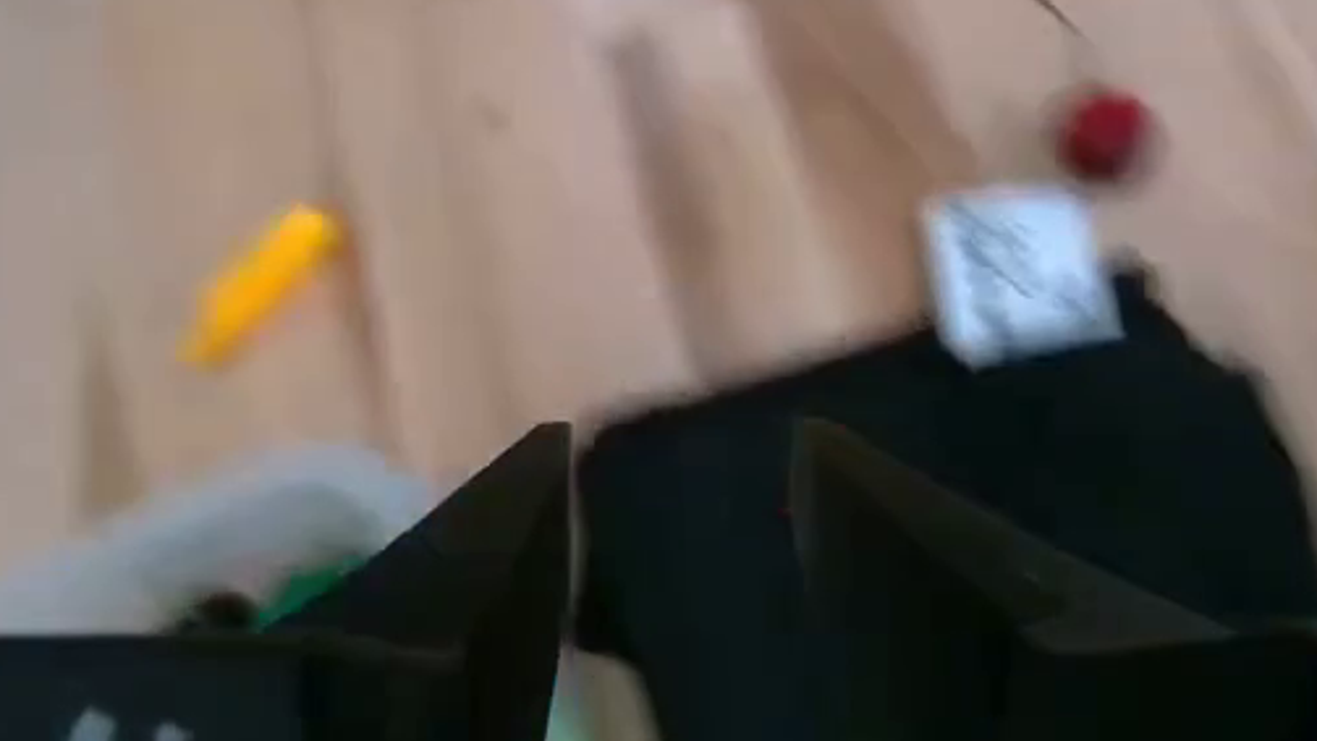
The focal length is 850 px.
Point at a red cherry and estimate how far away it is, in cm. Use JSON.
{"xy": [1108, 124], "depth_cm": 20.2}
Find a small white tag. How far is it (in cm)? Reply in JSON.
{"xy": [1022, 286], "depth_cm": 20.5}
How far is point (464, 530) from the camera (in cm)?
7.4
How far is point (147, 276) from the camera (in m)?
0.286
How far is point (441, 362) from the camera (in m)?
0.249
